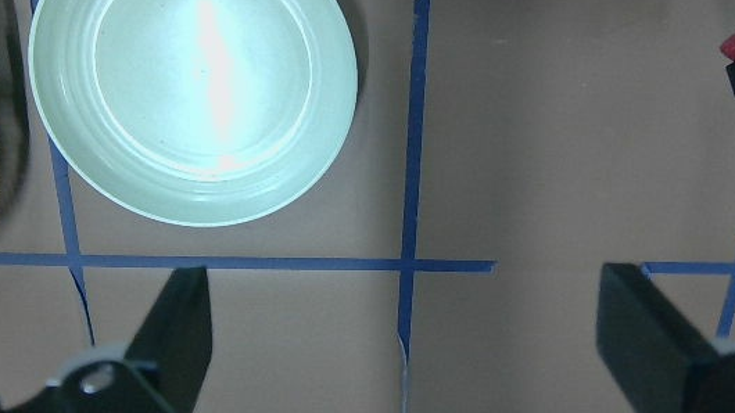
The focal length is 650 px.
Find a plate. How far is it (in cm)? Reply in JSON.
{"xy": [193, 49], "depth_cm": 40.2}
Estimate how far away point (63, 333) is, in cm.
48.5
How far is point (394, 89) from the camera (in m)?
0.418
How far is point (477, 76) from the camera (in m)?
0.415
